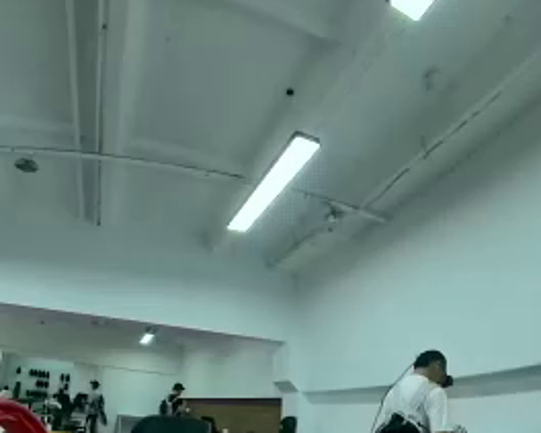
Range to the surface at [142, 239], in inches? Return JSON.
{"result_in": 157.1}

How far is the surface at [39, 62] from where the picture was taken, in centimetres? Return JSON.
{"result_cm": 215.4}

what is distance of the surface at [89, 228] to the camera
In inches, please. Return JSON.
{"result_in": 145.2}

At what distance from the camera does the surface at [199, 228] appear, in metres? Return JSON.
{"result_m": 4.320}

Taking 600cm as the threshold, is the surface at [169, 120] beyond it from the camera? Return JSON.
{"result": false}

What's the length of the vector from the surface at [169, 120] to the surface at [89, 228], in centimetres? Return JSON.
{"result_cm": 194.2}

